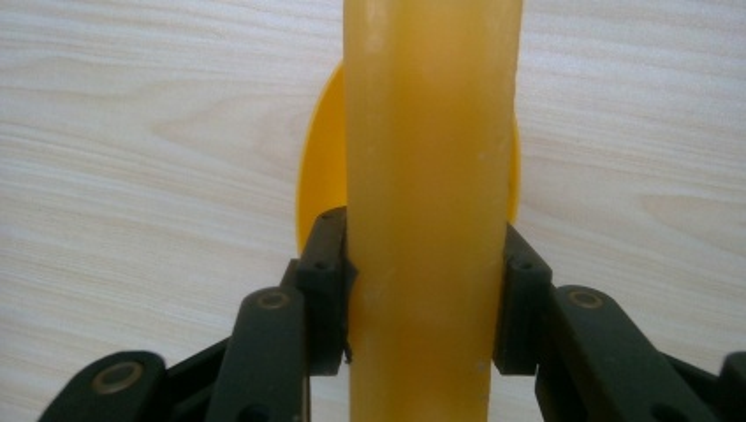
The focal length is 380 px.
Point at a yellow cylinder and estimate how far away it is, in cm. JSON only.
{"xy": [431, 48], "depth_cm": 6.4}
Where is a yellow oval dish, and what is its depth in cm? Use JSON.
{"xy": [322, 180], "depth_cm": 14.7}
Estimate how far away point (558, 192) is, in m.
0.181
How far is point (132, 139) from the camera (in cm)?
20.3
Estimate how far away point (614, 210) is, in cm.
18.0
